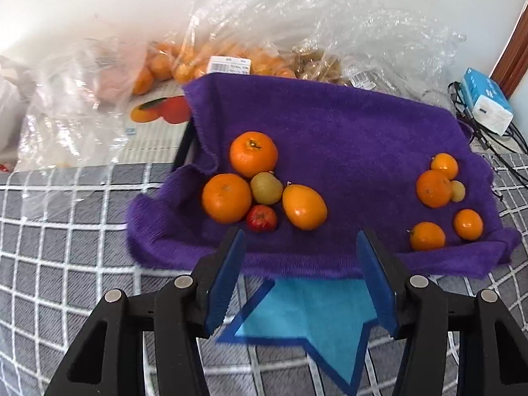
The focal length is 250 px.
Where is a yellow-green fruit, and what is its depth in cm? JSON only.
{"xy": [266, 187], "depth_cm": 19.8}
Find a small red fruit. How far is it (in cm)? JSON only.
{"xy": [261, 217], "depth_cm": 18.6}
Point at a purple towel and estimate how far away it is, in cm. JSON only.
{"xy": [345, 129], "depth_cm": 28.8}
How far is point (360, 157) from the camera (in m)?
0.266
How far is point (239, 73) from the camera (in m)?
0.288
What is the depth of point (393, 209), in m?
0.233
